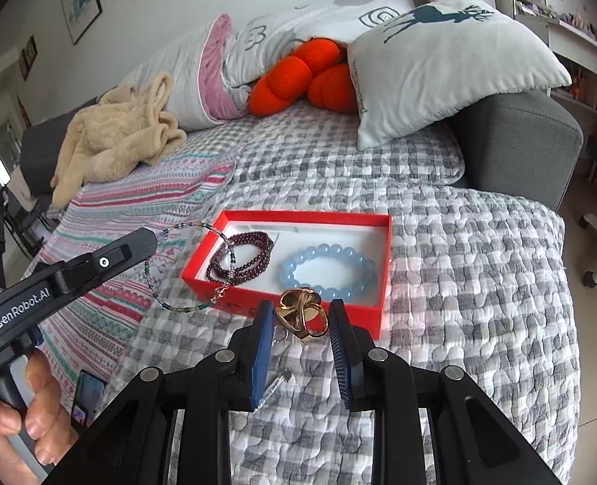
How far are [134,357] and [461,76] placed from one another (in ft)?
1.83

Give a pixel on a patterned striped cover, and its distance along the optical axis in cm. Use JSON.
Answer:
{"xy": [116, 211], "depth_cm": 63.4}

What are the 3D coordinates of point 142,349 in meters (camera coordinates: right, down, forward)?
(-0.181, 0.124, 0.235)

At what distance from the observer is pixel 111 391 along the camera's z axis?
200 mm

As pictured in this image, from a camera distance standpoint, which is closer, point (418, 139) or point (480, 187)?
point (480, 187)

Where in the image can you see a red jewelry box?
(383, 252)

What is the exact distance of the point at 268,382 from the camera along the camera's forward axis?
0.19m

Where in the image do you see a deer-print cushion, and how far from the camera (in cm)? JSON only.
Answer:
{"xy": [442, 58], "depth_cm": 25.0}

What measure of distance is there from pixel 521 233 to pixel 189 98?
3.049 feet

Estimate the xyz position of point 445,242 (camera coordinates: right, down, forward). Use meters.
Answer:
(0.158, 0.000, 0.241)

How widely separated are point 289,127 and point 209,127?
39.7 centimetres

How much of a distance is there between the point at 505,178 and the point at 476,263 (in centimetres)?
18.0

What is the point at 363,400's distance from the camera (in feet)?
0.21

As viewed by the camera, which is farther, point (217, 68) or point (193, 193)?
point (217, 68)

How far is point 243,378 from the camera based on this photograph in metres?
0.07

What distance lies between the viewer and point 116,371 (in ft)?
0.74

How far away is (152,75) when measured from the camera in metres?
0.80

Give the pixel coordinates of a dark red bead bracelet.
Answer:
(244, 262)

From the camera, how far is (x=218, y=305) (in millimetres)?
241

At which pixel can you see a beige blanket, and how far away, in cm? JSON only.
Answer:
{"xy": [116, 137], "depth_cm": 75.0}

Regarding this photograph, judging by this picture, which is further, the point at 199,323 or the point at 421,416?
the point at 199,323

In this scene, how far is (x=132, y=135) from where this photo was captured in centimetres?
65.1

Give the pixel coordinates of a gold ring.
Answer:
(304, 315)
